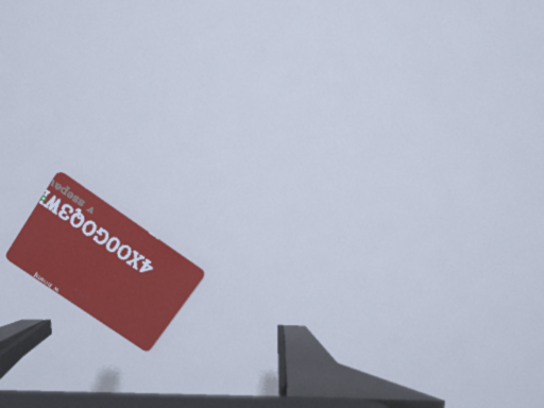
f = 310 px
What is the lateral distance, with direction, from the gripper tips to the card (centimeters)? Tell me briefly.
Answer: Around 5.0 cm to the left.
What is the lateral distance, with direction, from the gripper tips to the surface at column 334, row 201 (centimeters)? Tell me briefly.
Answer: Around 6.3 cm to the right.
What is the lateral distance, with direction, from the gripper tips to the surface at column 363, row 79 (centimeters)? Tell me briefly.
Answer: Around 7.5 cm to the right.
